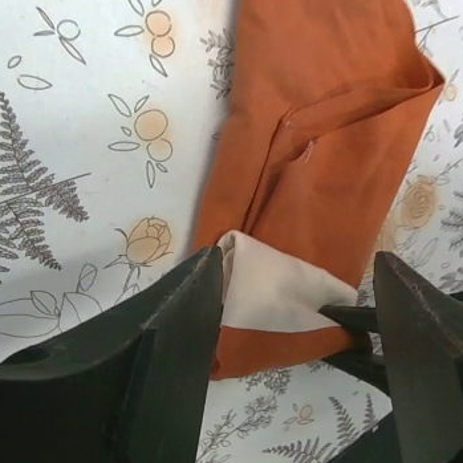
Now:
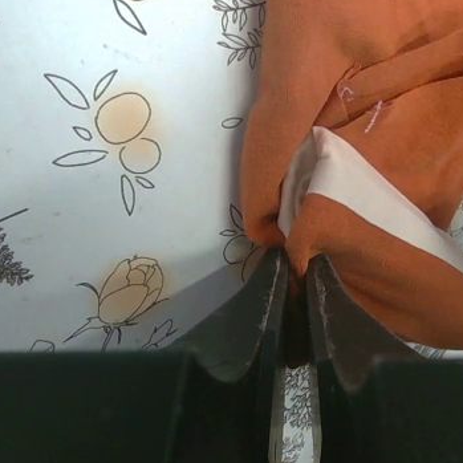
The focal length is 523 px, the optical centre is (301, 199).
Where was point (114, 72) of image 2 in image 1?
[147, 97]
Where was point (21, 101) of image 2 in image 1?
[94, 108]
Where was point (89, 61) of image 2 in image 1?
[133, 89]
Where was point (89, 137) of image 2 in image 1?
[130, 134]
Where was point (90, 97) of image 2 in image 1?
[132, 110]
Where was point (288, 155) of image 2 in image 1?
[254, 156]
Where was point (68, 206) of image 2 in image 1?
[114, 175]
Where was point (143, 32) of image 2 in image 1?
[165, 75]
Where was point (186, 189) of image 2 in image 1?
[187, 176]
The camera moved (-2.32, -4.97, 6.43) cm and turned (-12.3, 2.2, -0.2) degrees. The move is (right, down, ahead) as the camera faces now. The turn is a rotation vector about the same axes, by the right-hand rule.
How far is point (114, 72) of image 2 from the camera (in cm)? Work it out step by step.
In image 1: (147, 97)
Lens distortion: small
Corrected for the turn = (147, 97) rotated by (12.3, -2.2, 0.2) degrees = (114, -29)
Parallax in y = -29 − 72 = -101 px
Pixels from centre = -29 − 199 = -228 px
Depth = (focal length × move down − pixels from centre × move ahead) / parallax = (523 × (-4.97) − (-228) × 6.43) / (-101) = (-2599.31 − (-1466.04)) / (-101) = -1133.27 / (-101) = 11.2 cm
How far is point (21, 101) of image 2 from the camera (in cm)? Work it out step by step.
In image 1: (94, 108)
Lens distortion: small
Corrected for the turn = (94, 108) rotated by (12.3, -2.2, 0.2) degrees = (57, -18)
Parallax in y = -18 − 101 = -119 px
Pixels from centre = -18 − 199 = -217 px
Depth = (focal length × move down − pixels from centre × move ahead) / parallax = (523 × (-4.97) − (-217) × 6.43) / (-119) = (-2599.31 − (-1395.31)) / (-119) = -1204 / (-119) = 10.1 cm
